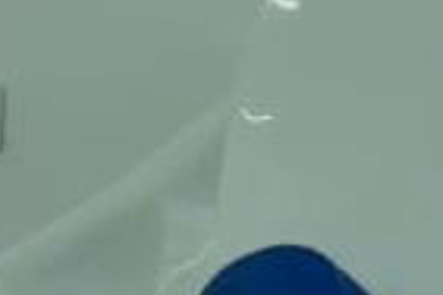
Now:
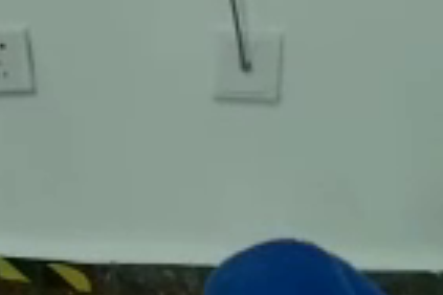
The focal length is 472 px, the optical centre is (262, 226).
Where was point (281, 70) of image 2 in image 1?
[2, 119]
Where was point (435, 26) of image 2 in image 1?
[146, 81]
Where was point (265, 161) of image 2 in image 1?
out of view
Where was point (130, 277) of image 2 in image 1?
out of view
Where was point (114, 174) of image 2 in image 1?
out of view
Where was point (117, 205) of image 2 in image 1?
out of view
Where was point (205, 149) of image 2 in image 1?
out of view
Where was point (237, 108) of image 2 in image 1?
out of view
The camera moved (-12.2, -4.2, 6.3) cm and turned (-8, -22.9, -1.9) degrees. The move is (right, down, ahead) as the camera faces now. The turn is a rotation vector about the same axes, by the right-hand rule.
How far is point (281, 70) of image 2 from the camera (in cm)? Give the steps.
Same point in image 1: (2, 119)
Lens distortion: too large to triangulate
Depth by eye ≈ 60.6 cm
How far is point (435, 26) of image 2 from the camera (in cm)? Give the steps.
Same point in image 1: (146, 81)
Lens distortion: too large to triangulate
Depth by eye ≈ 56.9 cm
